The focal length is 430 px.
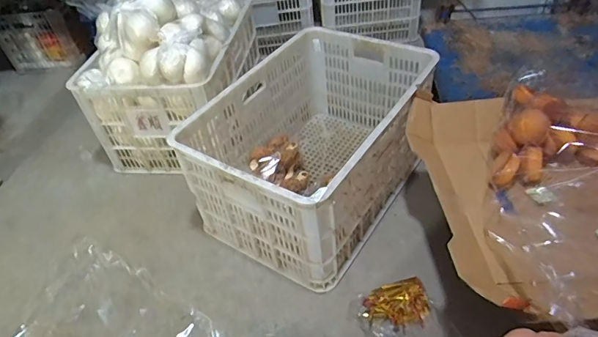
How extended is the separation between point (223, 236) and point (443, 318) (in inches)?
22.47

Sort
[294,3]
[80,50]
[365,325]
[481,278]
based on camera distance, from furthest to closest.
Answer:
[80,50]
[294,3]
[365,325]
[481,278]

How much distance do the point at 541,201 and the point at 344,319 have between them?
0.47 metres

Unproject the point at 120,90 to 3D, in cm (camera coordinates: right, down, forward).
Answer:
(-49.9, -21.8, 119.6)

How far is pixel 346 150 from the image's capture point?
1.41 m

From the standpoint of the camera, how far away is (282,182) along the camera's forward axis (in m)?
1.22

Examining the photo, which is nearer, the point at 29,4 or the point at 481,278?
the point at 481,278

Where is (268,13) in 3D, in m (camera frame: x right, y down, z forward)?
(-0.129, -0.656, 1.810)

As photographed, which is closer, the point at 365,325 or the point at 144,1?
the point at 365,325

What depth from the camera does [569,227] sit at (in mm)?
823

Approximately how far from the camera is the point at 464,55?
4.559 ft

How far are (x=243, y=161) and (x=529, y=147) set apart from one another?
72.5 centimetres

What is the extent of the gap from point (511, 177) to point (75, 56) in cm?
199.4

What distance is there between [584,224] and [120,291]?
1035 mm

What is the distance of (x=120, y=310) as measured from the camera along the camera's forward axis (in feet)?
3.38

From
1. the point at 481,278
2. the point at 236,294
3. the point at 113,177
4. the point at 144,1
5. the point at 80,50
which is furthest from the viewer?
the point at 80,50

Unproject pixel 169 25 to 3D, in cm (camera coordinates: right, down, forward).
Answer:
(-37.3, -41.3, 123.3)

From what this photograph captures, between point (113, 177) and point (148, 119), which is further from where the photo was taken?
point (113, 177)

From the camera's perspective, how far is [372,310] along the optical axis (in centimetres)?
93.4

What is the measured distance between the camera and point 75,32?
2014 mm

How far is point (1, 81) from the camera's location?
206.8 centimetres

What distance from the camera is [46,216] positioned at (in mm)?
1285

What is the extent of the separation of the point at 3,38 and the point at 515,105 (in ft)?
7.22
